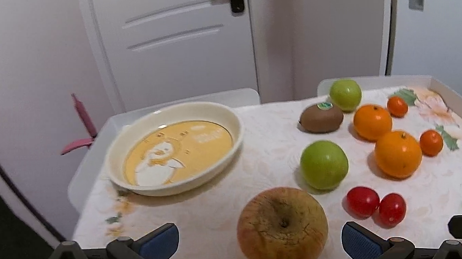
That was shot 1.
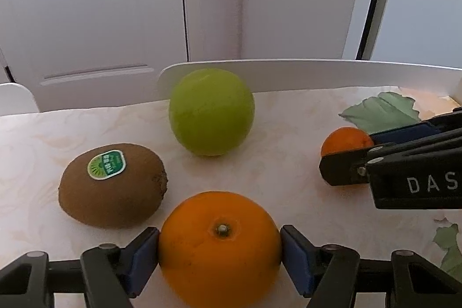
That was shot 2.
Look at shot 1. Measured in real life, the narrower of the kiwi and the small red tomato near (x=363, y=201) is the small red tomato.
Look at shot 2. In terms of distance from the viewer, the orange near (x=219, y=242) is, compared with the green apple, closer.
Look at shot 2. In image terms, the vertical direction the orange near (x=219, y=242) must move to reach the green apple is up.
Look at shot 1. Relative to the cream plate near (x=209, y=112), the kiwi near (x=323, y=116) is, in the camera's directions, 170 millimetres to the right, 17 millimetres down and 50 millimetres back.
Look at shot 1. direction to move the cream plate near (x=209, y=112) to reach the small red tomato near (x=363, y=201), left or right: right
